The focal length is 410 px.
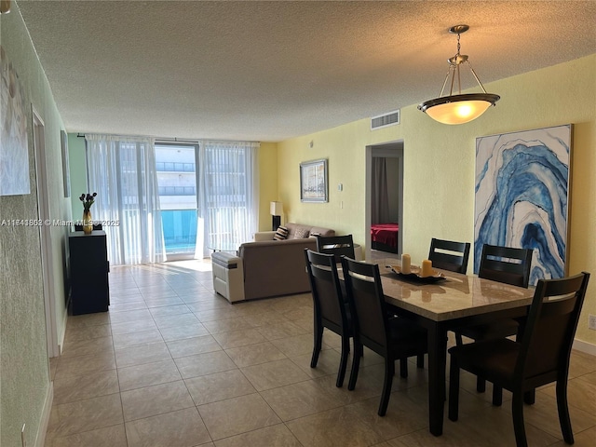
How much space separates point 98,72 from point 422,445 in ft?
12.4

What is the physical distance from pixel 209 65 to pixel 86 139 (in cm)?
503

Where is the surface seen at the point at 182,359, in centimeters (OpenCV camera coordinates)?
(-95, 113, 338)

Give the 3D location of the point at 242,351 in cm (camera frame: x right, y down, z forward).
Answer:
(-48, 111, 353)

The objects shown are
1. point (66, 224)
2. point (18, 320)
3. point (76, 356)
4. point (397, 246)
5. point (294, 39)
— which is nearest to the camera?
point (18, 320)

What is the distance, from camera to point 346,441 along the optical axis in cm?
225

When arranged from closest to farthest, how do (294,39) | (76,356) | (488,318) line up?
1. (488,318)
2. (294,39)
3. (76,356)

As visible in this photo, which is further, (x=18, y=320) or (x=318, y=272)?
(x=318, y=272)

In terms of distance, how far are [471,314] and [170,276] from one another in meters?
5.50

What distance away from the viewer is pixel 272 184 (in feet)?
29.8

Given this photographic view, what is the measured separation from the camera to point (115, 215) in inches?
301

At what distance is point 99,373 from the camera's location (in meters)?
3.13

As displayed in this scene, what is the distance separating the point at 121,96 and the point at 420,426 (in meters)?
4.26

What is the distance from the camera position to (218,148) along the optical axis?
8.43 meters

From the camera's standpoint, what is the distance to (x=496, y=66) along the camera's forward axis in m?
3.54

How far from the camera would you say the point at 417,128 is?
5043 millimetres

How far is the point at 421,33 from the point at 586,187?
1.91 meters

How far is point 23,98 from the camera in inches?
88.6

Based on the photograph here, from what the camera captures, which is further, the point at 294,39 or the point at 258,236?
the point at 258,236

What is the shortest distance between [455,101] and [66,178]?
5.16 m

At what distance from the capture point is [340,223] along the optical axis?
22.1 ft

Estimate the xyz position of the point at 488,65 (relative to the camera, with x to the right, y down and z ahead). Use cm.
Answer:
(164, -136, 351)
